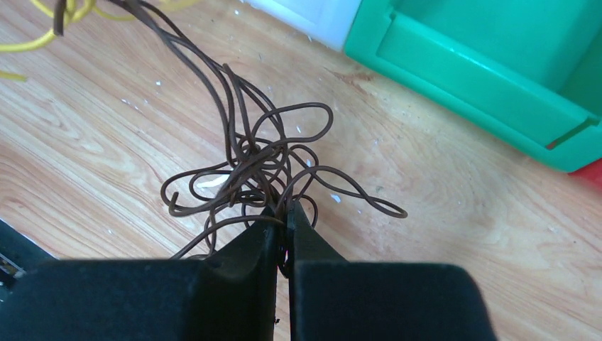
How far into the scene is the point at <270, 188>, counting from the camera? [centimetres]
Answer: 14.7 cm
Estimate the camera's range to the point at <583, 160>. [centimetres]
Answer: 13.2 cm
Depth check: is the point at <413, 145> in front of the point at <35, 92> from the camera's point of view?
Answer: Yes
